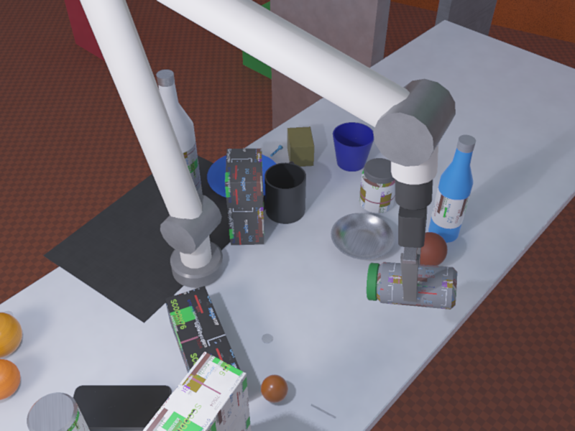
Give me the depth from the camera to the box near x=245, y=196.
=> Around 1116 mm.
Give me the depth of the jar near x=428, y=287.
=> Around 856 mm.
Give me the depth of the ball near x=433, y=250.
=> Around 1124 mm.
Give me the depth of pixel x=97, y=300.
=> Around 1112 mm.
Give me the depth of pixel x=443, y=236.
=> Around 1205 mm.
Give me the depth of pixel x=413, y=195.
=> Around 771 mm.
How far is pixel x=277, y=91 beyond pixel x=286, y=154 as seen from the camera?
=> Around 1291 mm.
